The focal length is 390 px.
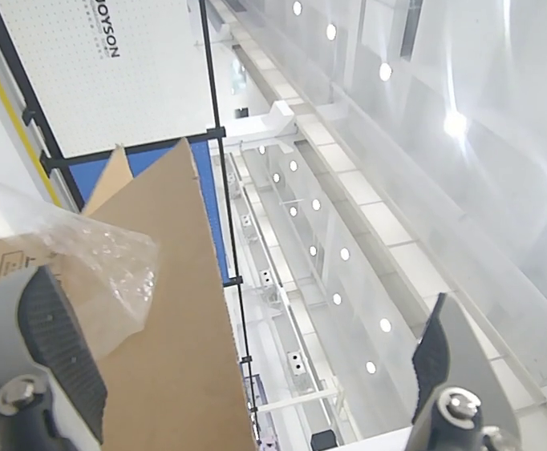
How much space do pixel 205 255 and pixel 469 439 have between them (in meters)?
0.161

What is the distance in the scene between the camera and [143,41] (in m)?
2.125

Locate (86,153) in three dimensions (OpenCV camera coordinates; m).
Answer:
(-1.179, -0.461, 2.401)

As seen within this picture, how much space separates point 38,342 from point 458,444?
9.2 cm

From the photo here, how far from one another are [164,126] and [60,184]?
0.834 m

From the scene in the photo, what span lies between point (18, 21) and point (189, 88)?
0.919m

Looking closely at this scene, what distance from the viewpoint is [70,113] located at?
223.5cm

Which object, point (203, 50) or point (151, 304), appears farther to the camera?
point (203, 50)

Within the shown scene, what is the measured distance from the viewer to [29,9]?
188.2 cm

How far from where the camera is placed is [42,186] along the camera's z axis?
2.231 m

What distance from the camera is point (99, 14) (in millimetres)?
1988

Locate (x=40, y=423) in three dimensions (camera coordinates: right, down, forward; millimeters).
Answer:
(-46, 39, 68)

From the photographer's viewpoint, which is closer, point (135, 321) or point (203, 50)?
point (135, 321)

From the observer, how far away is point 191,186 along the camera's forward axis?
9.97 inches

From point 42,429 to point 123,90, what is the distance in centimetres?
246.0

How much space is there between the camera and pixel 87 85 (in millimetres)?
2172

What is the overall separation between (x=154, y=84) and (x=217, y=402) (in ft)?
7.850

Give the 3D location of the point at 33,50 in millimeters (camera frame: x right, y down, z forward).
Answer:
(-1248, -919, 1990)

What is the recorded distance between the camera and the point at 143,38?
2.119 m

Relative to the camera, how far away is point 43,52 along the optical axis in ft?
6.596
